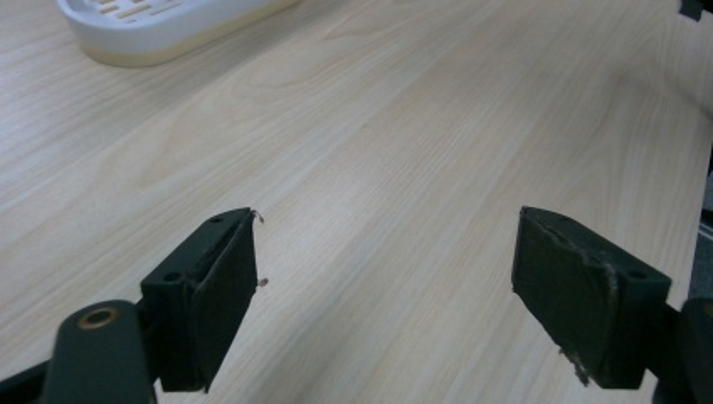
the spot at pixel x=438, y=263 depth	172 millimetres
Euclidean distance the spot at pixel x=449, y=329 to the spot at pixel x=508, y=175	102 millimetres
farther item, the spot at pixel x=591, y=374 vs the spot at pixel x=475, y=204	the spot at pixel x=475, y=204
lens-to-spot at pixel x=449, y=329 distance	155 millimetres
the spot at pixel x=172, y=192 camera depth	170 millimetres
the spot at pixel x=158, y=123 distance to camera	191 millimetres
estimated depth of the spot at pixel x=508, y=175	211 millimetres
